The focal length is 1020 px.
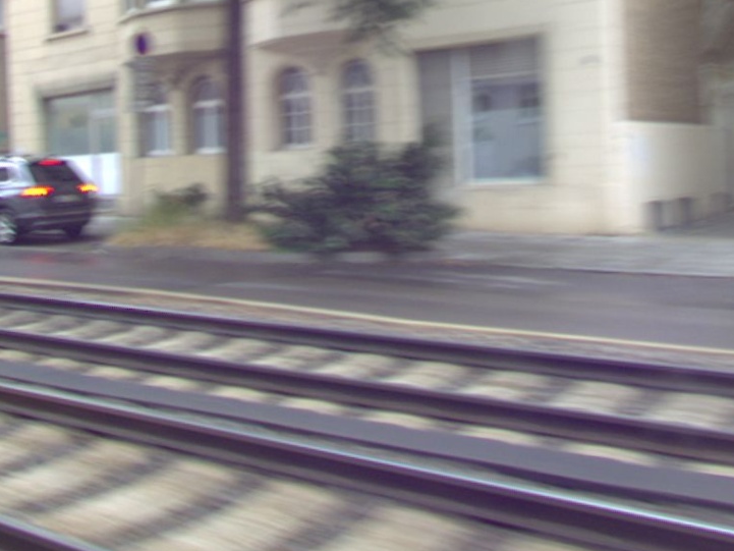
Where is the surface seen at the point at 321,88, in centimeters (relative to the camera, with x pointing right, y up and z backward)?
(-94, 366, -2016)

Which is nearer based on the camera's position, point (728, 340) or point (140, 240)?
point (728, 340)

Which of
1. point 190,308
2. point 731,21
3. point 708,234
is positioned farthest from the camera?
point 731,21

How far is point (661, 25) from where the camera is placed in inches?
731

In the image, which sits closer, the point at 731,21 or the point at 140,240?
the point at 140,240

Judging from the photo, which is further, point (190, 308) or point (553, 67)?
point (553, 67)

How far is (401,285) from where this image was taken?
501 inches

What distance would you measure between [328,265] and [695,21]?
999 centimetres

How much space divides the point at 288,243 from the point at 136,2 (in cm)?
1114

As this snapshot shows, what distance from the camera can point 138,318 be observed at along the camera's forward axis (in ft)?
32.6

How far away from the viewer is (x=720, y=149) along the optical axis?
70.0ft

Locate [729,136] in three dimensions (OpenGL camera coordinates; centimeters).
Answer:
(774, 291, -2189)

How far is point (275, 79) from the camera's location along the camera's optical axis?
21.0 m

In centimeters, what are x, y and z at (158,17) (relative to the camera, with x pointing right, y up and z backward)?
(-467, 555, -2202)

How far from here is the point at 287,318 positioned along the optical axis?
32.1 feet

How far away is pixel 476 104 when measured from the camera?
19.0 metres

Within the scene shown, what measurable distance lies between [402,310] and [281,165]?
10.9 metres

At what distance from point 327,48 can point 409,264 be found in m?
6.22

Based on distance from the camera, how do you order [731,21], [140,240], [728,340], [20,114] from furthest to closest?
1. [20,114]
2. [731,21]
3. [140,240]
4. [728,340]

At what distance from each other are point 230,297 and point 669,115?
1081 cm

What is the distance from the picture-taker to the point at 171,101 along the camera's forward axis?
2265 cm

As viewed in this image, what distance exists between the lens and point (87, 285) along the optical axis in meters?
11.7

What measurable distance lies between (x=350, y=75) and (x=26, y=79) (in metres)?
10.1
